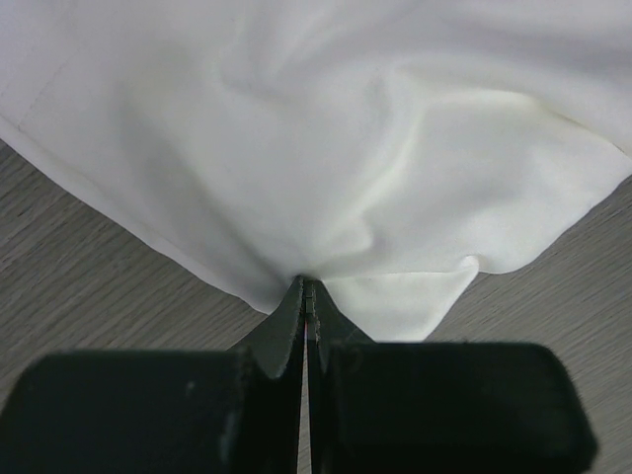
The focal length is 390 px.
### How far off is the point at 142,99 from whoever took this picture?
Maybe 119 millimeters.

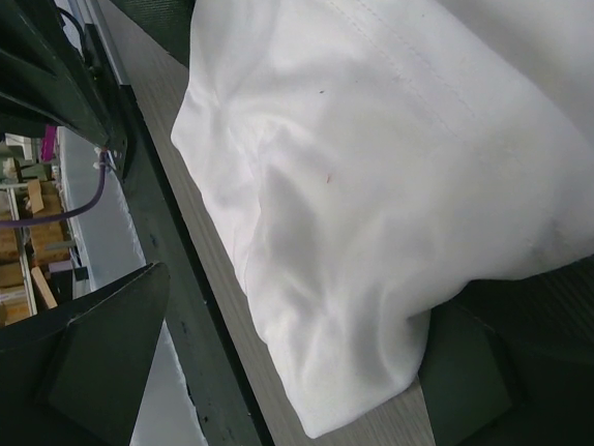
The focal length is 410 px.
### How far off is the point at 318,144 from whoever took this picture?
Maybe 141 millimeters.

